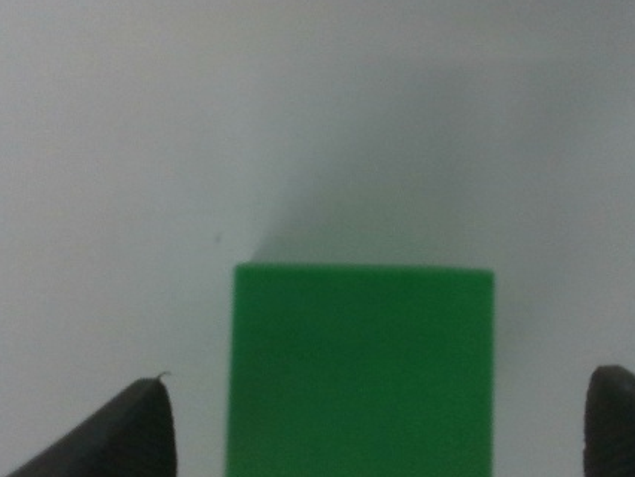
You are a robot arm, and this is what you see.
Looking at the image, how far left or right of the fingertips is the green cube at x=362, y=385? left: 0.4 centimetres
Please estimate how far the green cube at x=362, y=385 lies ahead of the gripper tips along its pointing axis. 1.2 centimetres
